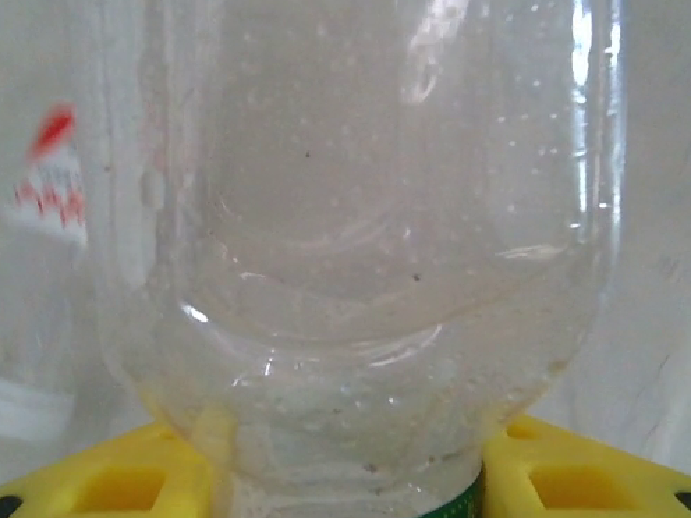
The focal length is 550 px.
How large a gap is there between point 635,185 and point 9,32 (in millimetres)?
322

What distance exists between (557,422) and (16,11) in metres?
0.334

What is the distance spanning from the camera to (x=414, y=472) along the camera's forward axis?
0.070 meters

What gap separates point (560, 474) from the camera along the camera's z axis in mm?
69

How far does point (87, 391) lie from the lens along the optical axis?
23.7cm

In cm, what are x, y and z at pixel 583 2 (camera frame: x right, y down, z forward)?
(11.4, -12.3, 25.4)

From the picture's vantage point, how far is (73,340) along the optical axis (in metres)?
0.208

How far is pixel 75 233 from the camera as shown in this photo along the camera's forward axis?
0.186 metres

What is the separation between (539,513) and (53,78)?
0.297 meters

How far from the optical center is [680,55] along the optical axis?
254mm

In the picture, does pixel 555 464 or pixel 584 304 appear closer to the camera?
pixel 555 464

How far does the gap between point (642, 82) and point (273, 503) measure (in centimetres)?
26.2

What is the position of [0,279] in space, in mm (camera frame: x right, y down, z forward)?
(-160, 9, 252)

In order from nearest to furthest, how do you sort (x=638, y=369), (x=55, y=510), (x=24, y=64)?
(x=55, y=510) < (x=638, y=369) < (x=24, y=64)

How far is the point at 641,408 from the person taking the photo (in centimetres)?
22.3

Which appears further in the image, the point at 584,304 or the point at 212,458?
the point at 584,304

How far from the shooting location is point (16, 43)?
27.8cm

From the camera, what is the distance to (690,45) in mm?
255

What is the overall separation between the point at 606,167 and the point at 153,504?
236 mm

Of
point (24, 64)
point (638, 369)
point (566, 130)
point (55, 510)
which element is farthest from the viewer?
point (24, 64)

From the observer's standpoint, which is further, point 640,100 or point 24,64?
point 24,64

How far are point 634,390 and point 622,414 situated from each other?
0.011 metres

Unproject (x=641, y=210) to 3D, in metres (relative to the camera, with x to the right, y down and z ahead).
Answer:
(0.130, -0.021, 0.239)
